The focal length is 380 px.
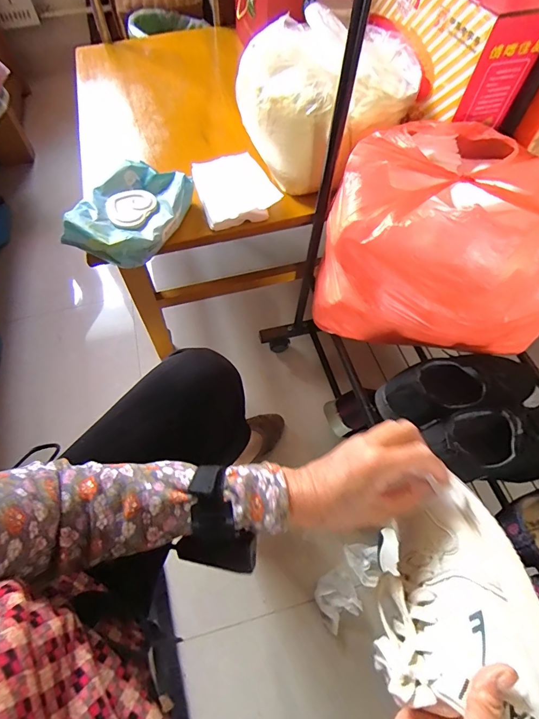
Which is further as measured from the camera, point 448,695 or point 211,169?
point 211,169

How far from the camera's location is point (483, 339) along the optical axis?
1.833 ft

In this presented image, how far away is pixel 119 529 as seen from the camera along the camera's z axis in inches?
12.31

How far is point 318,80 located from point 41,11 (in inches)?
53.19

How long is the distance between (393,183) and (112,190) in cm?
43.5

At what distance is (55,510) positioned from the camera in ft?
0.968

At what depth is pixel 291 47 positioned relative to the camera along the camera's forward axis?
22.90 inches

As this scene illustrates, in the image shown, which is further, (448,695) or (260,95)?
(260,95)

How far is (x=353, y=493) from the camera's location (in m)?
0.320

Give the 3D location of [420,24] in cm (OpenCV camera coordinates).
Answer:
(23.3, -51.9, 56.9)

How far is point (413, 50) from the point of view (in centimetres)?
59.3

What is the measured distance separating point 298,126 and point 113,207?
1.027 ft

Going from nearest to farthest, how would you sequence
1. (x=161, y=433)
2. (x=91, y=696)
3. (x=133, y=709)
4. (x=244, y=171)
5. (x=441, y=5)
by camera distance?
(x=91, y=696) → (x=133, y=709) → (x=161, y=433) → (x=441, y=5) → (x=244, y=171)

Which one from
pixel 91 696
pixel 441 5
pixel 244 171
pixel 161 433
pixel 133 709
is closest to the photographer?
pixel 91 696

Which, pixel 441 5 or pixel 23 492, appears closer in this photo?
pixel 23 492

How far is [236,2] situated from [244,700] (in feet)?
4.630

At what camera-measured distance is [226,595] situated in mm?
778

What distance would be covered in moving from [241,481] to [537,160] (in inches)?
22.86

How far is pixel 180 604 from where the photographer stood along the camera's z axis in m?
0.764

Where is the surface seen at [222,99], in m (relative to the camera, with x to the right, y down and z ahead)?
(-0.114, -0.624, 0.868)

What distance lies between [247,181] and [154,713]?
2.347ft

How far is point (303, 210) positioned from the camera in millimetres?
677

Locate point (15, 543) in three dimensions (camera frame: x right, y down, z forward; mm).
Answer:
(-173, 124, 260)
